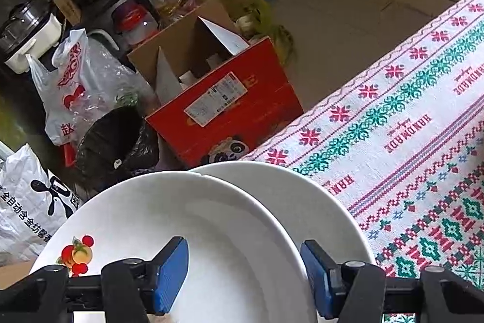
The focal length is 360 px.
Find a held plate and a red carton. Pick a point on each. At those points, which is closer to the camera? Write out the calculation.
Held plate: at (217, 243), depth ≈ 15.9 cm
Red carton: at (227, 107), depth ≈ 77.5 cm
Comparison: 15.9 < 77.5
Answer: held plate
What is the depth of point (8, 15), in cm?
113.2
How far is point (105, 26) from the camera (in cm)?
133.4
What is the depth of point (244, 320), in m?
0.139
